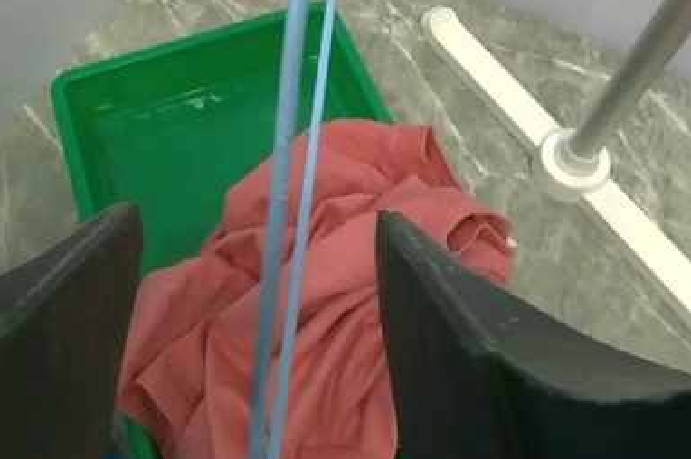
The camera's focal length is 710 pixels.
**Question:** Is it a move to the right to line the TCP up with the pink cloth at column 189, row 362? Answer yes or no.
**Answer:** no

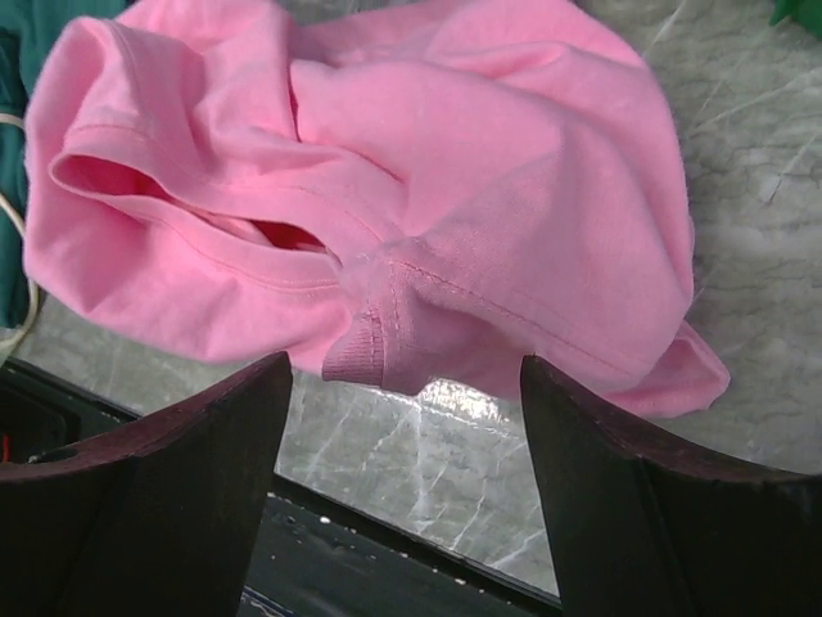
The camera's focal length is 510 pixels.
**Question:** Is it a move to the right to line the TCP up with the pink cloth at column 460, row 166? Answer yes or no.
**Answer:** yes

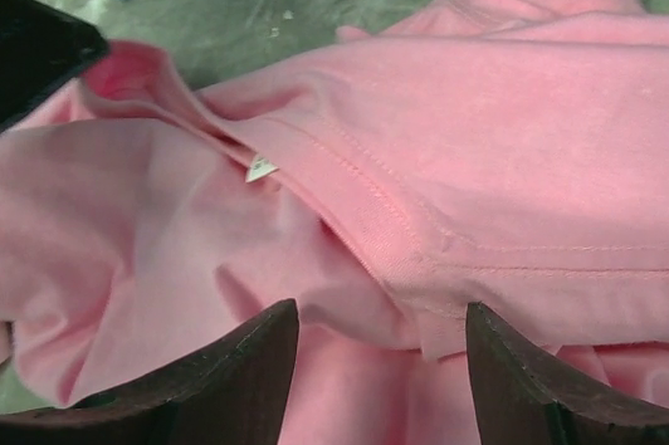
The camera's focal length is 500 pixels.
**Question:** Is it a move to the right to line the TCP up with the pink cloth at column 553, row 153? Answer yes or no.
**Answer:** yes

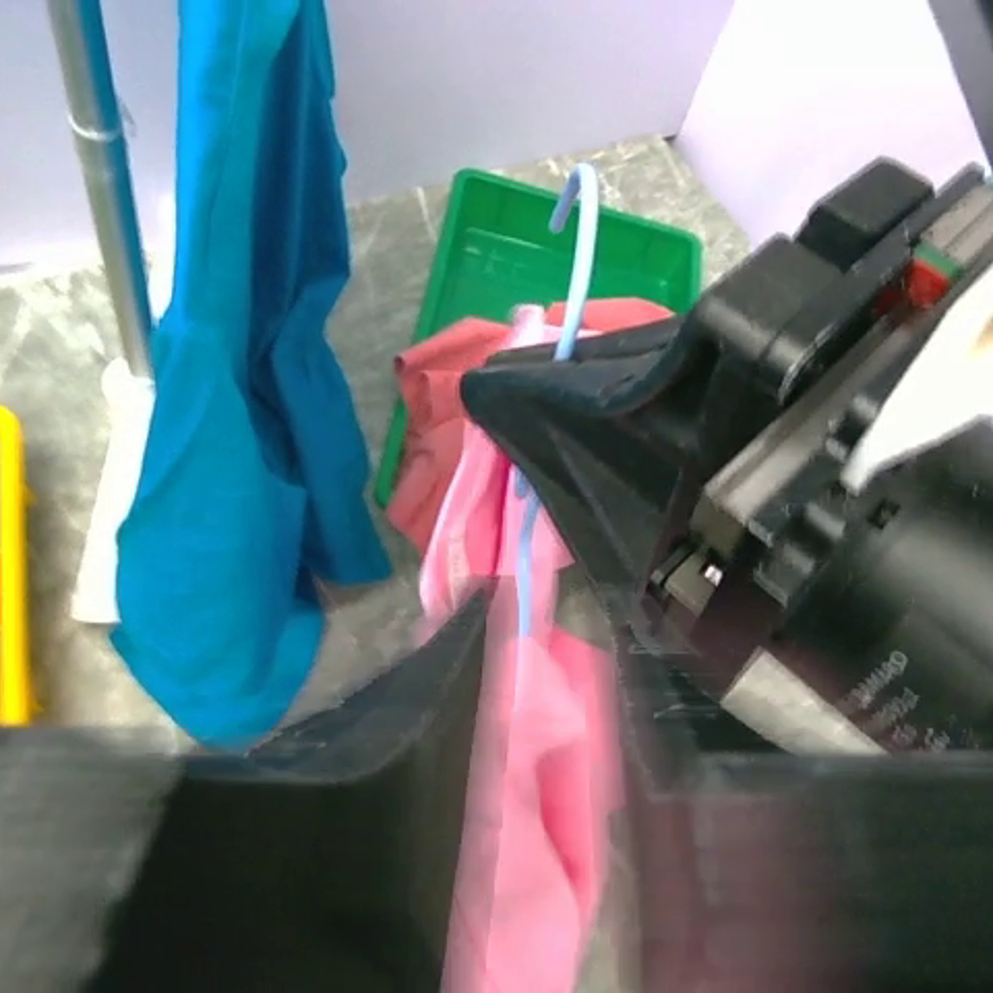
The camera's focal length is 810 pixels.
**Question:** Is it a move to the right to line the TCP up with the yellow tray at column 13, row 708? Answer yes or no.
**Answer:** no

